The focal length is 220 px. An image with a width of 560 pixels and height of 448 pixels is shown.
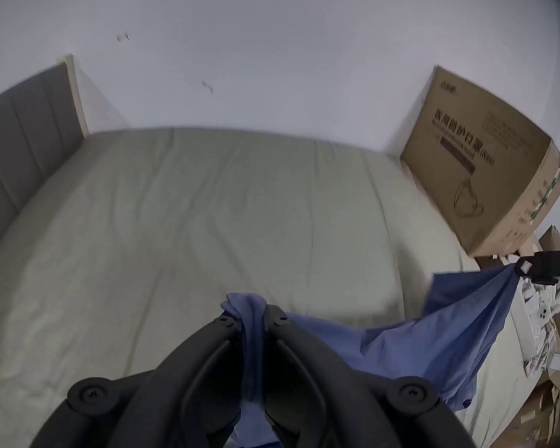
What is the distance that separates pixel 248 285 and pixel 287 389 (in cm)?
31.5

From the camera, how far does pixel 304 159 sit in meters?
0.715

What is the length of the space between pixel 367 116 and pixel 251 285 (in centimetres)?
83.5

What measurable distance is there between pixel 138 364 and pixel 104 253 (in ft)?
0.778

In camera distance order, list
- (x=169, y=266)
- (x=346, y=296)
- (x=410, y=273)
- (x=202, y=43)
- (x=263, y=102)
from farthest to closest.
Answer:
(x=263, y=102) > (x=202, y=43) > (x=410, y=273) > (x=346, y=296) > (x=169, y=266)

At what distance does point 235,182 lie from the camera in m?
0.562

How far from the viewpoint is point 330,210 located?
55.8cm

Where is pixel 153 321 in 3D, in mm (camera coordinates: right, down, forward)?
(-200, 162, 292)

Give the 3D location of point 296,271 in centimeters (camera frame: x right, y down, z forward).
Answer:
(3.2, 9.2, 41.6)

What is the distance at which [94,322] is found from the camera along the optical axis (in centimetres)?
25.2

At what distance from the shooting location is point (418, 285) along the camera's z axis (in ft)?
1.478

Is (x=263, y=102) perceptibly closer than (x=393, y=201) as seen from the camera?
No

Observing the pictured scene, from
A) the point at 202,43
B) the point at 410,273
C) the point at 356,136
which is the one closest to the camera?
the point at 410,273

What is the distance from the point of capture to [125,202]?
44.0cm

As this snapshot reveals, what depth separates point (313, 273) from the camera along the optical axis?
0.422 meters

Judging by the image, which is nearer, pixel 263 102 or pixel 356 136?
pixel 263 102

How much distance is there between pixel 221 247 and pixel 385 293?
0.356m

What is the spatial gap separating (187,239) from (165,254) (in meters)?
0.056

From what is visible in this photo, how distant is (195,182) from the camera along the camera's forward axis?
0.534 metres

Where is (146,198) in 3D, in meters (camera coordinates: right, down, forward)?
(-0.325, -0.062, 0.462)

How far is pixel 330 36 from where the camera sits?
0.566 metres

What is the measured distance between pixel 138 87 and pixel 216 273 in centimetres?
76.8

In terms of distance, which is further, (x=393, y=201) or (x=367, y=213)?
(x=393, y=201)
